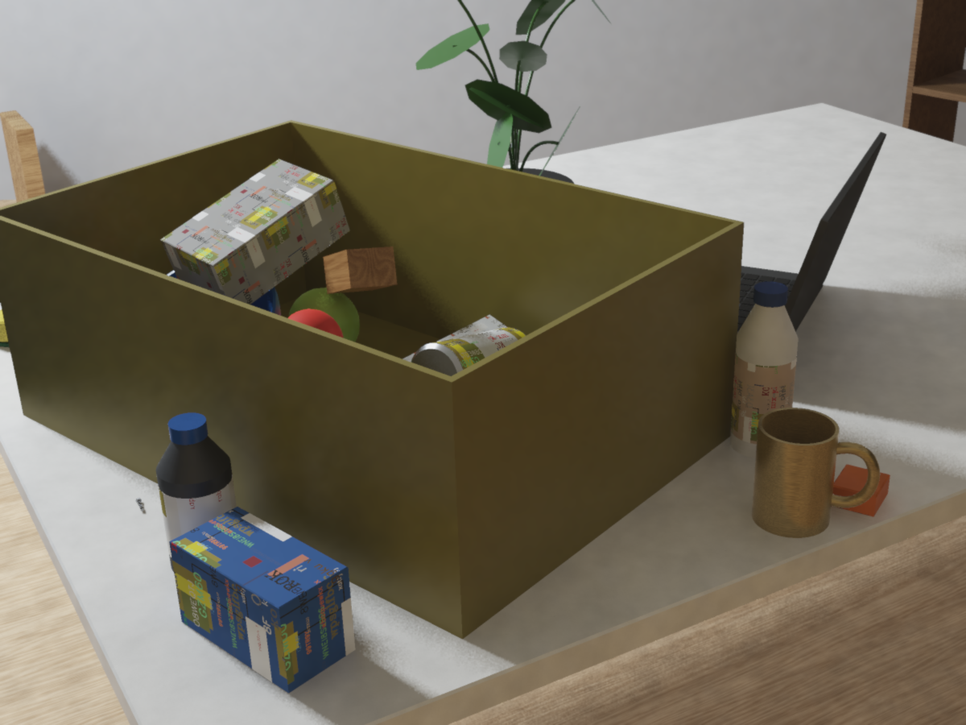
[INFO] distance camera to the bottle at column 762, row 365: 4 feet.
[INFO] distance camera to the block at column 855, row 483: 4 feet.
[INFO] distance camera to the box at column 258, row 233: 4 feet.
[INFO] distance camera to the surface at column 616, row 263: 4 feet.
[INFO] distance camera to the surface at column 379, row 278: 4 feet.
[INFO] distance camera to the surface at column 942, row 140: 7 feet.
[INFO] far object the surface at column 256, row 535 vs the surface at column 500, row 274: The surface at column 500, row 274.
